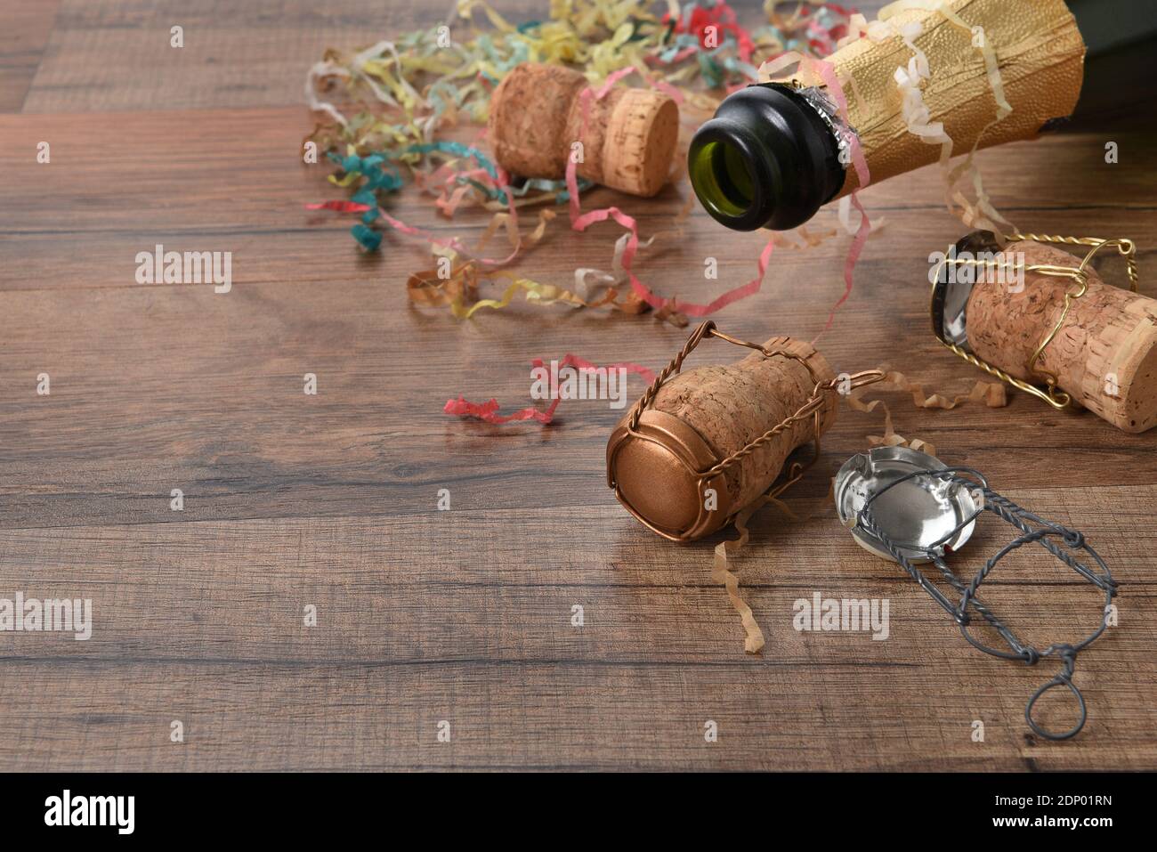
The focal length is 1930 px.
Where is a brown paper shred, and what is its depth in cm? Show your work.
Pixel: (922, 401)
Opposite edges: (854, 409), (1005, 393)
Span in the image = √((1005 - 854)² + (409 - 393)²) = 152 px
Real span ≈ 3.3 cm
Depth = focal length × real span / span in the image = 1930 × 3.3 / 152 = 41.9 cm
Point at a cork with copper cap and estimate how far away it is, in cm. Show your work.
Pixel: (720, 433)
Opposite edges: (620, 500), (877, 370)
Span in the image = √((877 - 620)² + (500 - 370)²) = 288 px
Real span ≈ 5.7 cm
Depth = focal length × real span / span in the image = 1930 × 5.7 / 288 = 38.2 cm
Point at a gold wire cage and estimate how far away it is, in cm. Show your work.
Pixel: (1069, 297)
Opposite edges: (993, 374), (1095, 238)
Span in the image = √((1095 - 993)² + (374 - 238)²) = 170 px
Real span ≈ 3.7 cm
Depth = focal length × real span / span in the image = 1930 × 3.7 / 170 = 42.0 cm
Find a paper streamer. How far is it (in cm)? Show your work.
Pixel: (535, 412)
Opposite edges: (447, 412), (651, 370)
Span in the image = √((651 - 447)² + (412 - 370)²) = 208 px
Real span ≈ 4.5 cm
Depth = focal length × real span / span in the image = 1930 × 4.5 / 208 = 41.8 cm
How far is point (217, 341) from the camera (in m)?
0.442
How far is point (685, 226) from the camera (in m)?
0.469
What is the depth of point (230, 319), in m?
0.447
